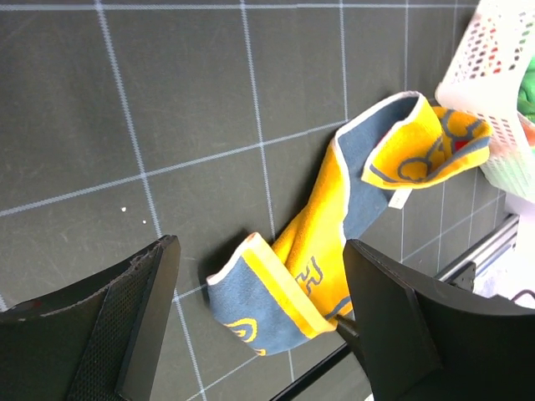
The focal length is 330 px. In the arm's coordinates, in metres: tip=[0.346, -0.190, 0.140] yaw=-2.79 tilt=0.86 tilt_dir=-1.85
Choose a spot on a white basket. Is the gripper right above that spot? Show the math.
White basket: pixel (480, 85)
Going straight down, the gripper lands at: (168, 196)
Gap right in the picture ≈ 0.332 m
Gap up in the picture ≈ 0.098 m
Picture right, in the arm's axes = (cos(yaw), sin(yaw)) = (cos(-2.79), sin(-2.79)) = (-0.939, -0.344)
Picture up, in the arm's axes = (-sin(yaw), cos(yaw)) = (0.344, -0.939)
Move = gap right × picture right + gap up × picture up = 0.332 × (-0.939, -0.344) + 0.098 × (0.344, -0.939) = (-0.278, -0.206) m
Target = tip + move = (0.346, -0.190) + (-0.278, -0.206) = (0.068, -0.396) m
Distance to move = √((-0.278)² + (-0.206)²) = 0.346 m
Lined up (within 0.02 m)? 0.346 ≥ 0.02, so no
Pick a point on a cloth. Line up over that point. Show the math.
Cloth: pixel (439, 142)
Going straight down, the gripper lands at: (168, 196)
Gap right in the picture ≈ 0.292 m
Gap up in the picture ≈ 0.037 m
Picture right, in the arm's axes = (cos(yaw), sin(yaw)) = (cos(-2.79), sin(-2.79)) = (-0.939, -0.344)
Picture up, in the arm's axes = (-sin(yaw), cos(yaw)) = (0.344, -0.939)
Move = gap right × picture right + gap up × picture up = 0.292 × (-0.939, -0.344) + 0.037 × (0.344, -0.939) = (-0.261, -0.135) m
Target = tip + move = (0.346, -0.190) + (-0.261, -0.135) = (0.085, -0.325) m
Distance to move = √((-0.261)² + (-0.135)²) = 0.294 m
Already lined up (within 0.02 m)? 0.294 ≥ 0.02, so no
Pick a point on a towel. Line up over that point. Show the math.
Towel: pixel (279, 294)
Going straight down, the gripper lands at: (168, 196)
Gap right in the picture ≈ 0.091 m
Gap up in the picture ≈ -0.100 m
Picture right, in the arm's axes = (cos(yaw), sin(yaw)) = (cos(-2.79), sin(-2.79)) = (-0.939, -0.344)
Picture up, in the arm's axes = (-sin(yaw), cos(yaw)) = (0.344, -0.939)
Move = gap right × picture right + gap up × picture up = 0.091 × (-0.939, -0.344) + (-0.100) × (0.344, -0.939) = (-0.120, 0.063) m
Target = tip + move = (0.346, -0.190) + (-0.120, 0.063) = (0.226, -0.127) m
Distance to move = √((-0.120)² + 0.063²) = 0.136 m
Already lined up (within 0.02 m)? 0.136 ≥ 0.02, so no
